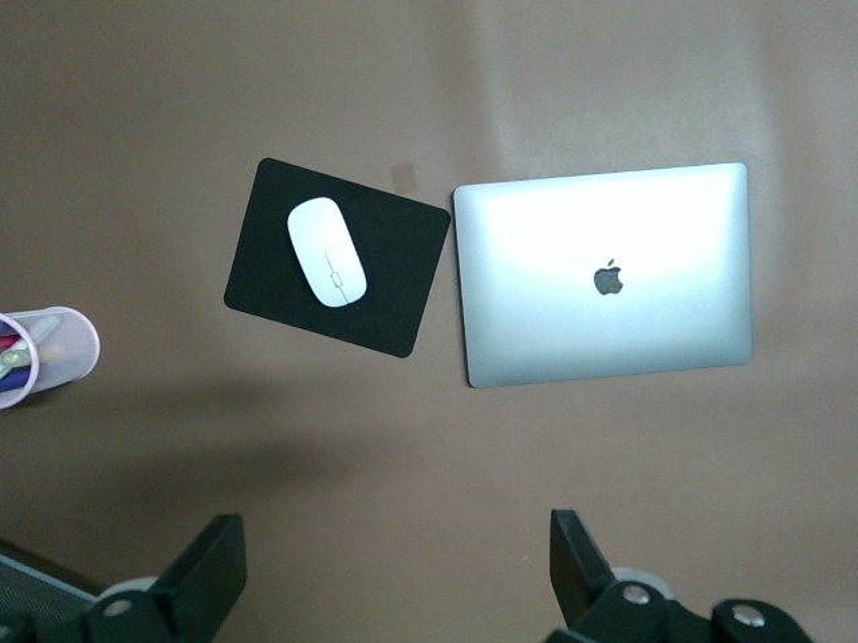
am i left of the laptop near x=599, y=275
yep
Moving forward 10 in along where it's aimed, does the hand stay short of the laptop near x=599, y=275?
yep
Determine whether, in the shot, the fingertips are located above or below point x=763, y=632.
above
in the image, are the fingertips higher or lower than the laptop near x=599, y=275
lower
